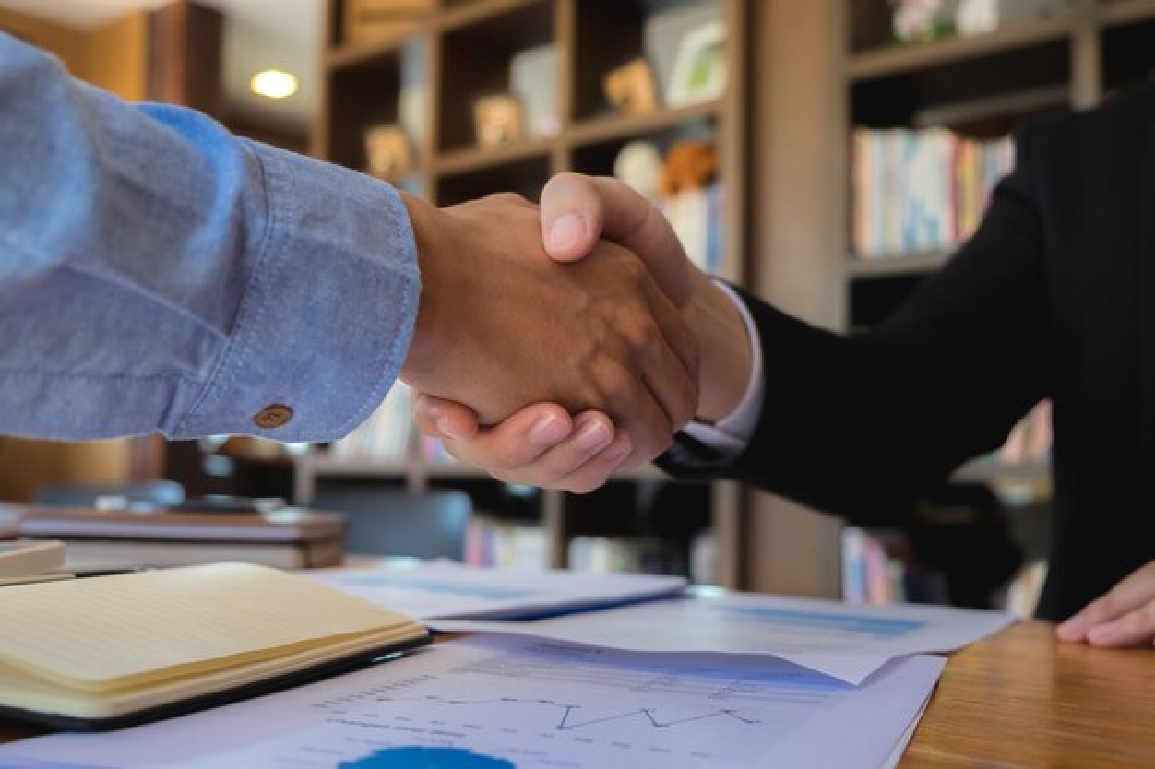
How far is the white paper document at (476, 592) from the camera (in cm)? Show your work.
Edges: (322, 583), (688, 583)
Real span ≈ 31.1 cm
Span in the image = 688 - 322 = 366 px
Focal length ≈ 1020 px
Depth = focal length · real span / span in the image = 1020 · 31.1 / 366 = 86.7 cm
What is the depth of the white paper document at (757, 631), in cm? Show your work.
Edges: (431, 620), (933, 653)
Real span ≈ 33.9 cm
Span in the image = √((933 - 431)² + (653 - 620)²) = 503 px
Depth = focal length · real span / span in the image = 1020 · 33.9 / 503 = 68.7 cm
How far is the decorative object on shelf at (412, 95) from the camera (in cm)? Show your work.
Edges: (416, 37), (413, 152)
Real span ≈ 34.1 cm
Span in the image = √((416 - 413)² + (152 - 37)²) = 115 px
Depth = focal length · real span / span in the image = 1020 · 34.1 / 115 = 302.5 cm
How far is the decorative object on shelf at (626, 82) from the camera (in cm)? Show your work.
Edges: (638, 57), (638, 114)
Real span ≈ 13.4 cm
Span in the image = 114 - 57 = 57 px
Depth = focal length · real span / span in the image = 1020 · 13.4 / 57 = 239.8 cm
